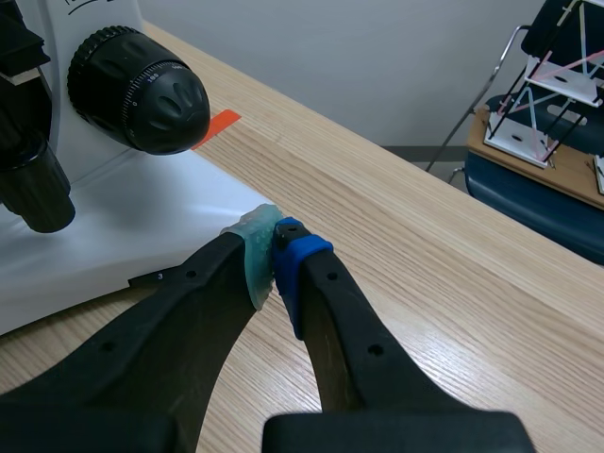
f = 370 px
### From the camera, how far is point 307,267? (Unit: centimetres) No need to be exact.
10 centimetres.

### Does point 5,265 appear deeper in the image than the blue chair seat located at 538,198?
No.

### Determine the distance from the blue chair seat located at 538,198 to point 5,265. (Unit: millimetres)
970 millimetres.

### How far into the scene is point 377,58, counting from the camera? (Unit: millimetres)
1179 millimetres.

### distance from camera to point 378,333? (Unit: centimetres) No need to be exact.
7 centimetres.

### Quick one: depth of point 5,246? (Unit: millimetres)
194 millimetres.

